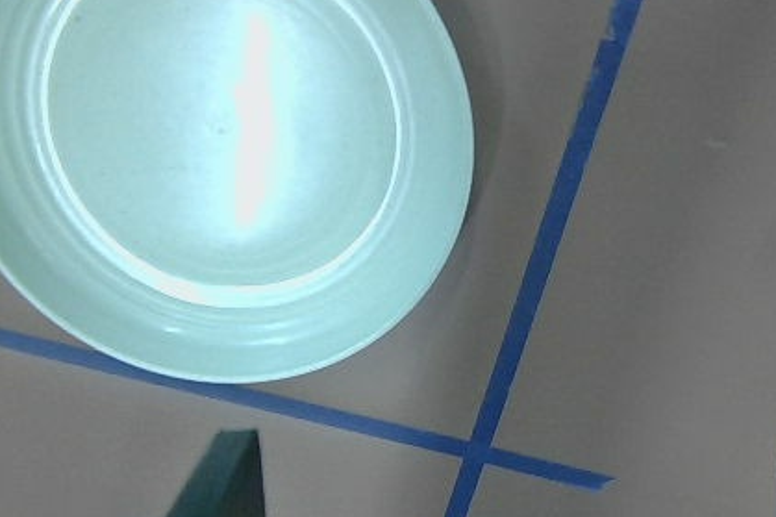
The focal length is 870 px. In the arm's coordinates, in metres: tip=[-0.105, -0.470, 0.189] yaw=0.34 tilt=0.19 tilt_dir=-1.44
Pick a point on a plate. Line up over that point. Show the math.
Plate: pixel (202, 110)
Going straight down, the gripper lands at: (515, 148)
Gap right in the picture ≈ -0.119 m
Gap up in the picture ≈ 0.017 m
Picture right, in the arm's axes = (cos(yaw), sin(yaw)) = (cos(0.34), sin(0.34)) = (0.943, 0.333)
Picture up, in the arm's axes = (-sin(yaw), cos(yaw)) = (-0.333, 0.943)
Move = gap right × picture right + gap up × picture up = -0.119 × (0.943, 0.333) + 0.017 × (-0.333, 0.943) = (-0.118, -0.024) m
New position = tip + move = (-0.105, -0.470) + (-0.118, -0.024) = (-0.223, -0.494) m
Distance to move = √((-0.118)² + (-0.024)²) = 0.120 m
Already lined up (within 0.02 m)? 0.120 ≥ 0.02, so no
